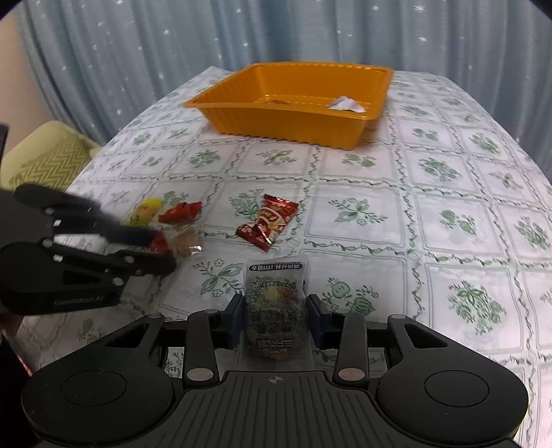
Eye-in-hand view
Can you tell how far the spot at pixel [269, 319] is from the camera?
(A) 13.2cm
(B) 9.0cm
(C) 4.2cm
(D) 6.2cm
(A) 13.2cm

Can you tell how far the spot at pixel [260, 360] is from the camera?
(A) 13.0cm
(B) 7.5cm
(A) 13.0cm

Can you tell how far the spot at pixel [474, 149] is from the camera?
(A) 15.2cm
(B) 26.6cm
(B) 26.6cm

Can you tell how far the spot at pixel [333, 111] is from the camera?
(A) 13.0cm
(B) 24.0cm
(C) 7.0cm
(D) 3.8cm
(B) 24.0cm

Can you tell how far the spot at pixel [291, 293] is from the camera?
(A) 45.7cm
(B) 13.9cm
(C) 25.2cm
(B) 13.9cm

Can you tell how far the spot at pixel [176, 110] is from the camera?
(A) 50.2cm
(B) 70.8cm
(A) 50.2cm

